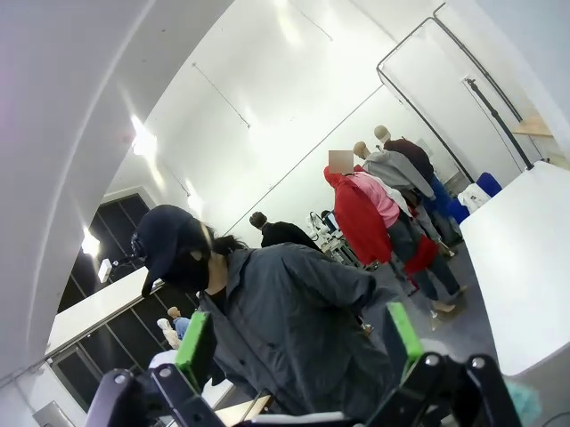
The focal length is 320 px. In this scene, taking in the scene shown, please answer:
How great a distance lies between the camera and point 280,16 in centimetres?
452.3

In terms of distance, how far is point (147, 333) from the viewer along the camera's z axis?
6.578 meters

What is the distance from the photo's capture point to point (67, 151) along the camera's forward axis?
4.982 feet

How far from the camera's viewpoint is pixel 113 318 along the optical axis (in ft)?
20.366

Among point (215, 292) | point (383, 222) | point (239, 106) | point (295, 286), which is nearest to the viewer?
point (295, 286)

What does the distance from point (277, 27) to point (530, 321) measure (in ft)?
17.458

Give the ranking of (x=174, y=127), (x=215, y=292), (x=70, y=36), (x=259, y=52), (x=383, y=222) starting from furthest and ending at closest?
1. (x=174, y=127)
2. (x=259, y=52)
3. (x=383, y=222)
4. (x=70, y=36)
5. (x=215, y=292)

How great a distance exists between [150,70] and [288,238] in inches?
79.68

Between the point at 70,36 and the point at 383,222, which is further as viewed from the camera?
the point at 383,222

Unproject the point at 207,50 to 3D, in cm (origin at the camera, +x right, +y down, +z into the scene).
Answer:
(-139.8, -305.8, 501.5)

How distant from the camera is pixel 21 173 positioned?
1324 millimetres

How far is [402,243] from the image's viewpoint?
2.284 metres

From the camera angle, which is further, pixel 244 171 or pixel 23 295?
pixel 244 171

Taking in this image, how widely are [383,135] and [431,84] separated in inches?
34.86

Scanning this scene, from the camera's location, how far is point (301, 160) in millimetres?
5124

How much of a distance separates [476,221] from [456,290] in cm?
120.3

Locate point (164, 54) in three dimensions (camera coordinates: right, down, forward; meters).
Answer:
(-0.665, -0.918, 1.503)

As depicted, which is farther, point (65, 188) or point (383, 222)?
point (383, 222)

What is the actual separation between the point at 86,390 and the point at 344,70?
7.550 meters

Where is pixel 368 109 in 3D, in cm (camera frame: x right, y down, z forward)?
(126.7, -172.9, 461.4)

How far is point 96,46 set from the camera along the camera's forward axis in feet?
3.631

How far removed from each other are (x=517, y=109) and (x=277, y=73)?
11.756 feet

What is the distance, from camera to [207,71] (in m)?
5.122
